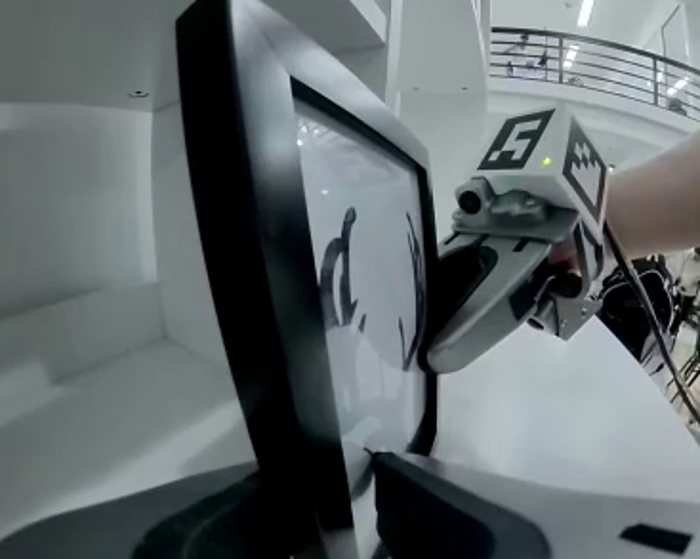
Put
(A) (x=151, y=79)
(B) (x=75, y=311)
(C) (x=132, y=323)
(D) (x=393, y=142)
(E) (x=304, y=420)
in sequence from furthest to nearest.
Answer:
(C) (x=132, y=323) > (B) (x=75, y=311) > (A) (x=151, y=79) > (D) (x=393, y=142) > (E) (x=304, y=420)

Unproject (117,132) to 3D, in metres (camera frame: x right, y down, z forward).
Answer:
(-0.205, -0.139, 0.202)

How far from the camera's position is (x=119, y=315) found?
22.9 cm

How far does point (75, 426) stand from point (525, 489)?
0.260m

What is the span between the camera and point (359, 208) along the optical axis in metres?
0.109

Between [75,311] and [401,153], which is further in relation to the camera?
[75,311]

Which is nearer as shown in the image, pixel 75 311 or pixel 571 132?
pixel 571 132

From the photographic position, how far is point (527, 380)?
296mm

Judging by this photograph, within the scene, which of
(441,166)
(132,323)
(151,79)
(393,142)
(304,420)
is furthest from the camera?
(441,166)

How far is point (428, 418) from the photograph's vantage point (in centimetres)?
16.6

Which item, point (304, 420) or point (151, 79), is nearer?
point (304, 420)

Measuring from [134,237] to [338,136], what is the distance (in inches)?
9.76

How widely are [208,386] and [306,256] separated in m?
0.202

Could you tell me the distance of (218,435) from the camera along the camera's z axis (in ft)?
0.548

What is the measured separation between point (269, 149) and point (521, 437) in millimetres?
273

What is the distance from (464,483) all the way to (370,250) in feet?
0.289

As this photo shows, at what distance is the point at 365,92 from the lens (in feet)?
0.363

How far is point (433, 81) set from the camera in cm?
65.8

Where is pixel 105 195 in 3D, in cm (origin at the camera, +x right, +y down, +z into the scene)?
(-21.7, -8.1, 20.7)

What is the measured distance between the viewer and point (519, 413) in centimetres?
23.8

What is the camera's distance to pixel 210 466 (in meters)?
0.142

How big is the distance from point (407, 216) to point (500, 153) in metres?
0.100

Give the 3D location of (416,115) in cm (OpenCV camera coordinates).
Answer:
(19.1, -46.5, 76.4)
